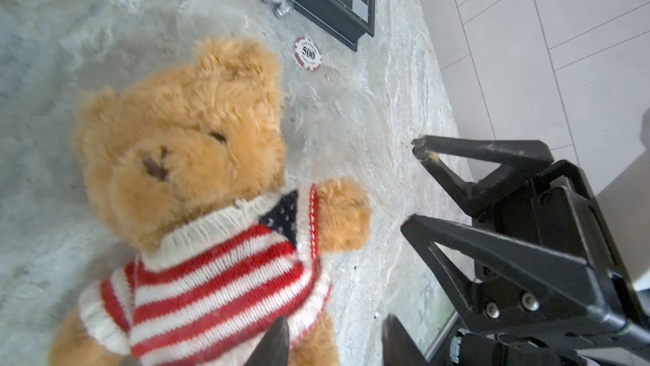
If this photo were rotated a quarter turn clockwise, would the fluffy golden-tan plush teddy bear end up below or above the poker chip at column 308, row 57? above
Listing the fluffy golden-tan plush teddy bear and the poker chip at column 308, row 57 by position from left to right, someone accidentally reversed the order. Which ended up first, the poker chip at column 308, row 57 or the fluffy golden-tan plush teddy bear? the poker chip
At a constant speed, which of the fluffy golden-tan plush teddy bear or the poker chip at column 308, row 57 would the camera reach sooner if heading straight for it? the fluffy golden-tan plush teddy bear
